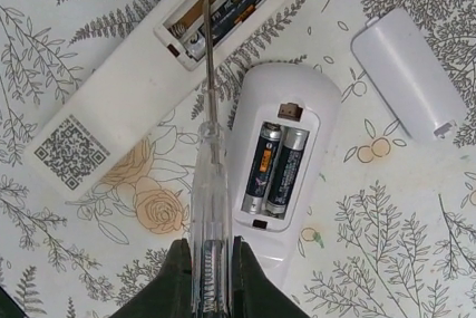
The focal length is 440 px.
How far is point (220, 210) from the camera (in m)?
0.135
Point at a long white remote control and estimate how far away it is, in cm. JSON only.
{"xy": [125, 106], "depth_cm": 19.5}
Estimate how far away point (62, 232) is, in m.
0.247
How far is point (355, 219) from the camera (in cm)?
23.1
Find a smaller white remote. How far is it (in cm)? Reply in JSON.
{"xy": [281, 161], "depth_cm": 20.1}
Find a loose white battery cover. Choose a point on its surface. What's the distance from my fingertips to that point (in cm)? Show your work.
Where the fingertips would meet: pixel (215, 251), depth ≈ 14.9 cm
Loose white battery cover: pixel (409, 73), depth ≈ 19.4 cm
Forward = object depth − fingertip depth = 19.4 − 14.9 = 4.5 cm
Right of the fingertips ≈ 8.6 cm
Down from the fingertips ≈ -7.3 cm
Distance = √(forward² + right² + down²) = √(4.5² + 8.6² + (-7.3)²) = 12.1 cm
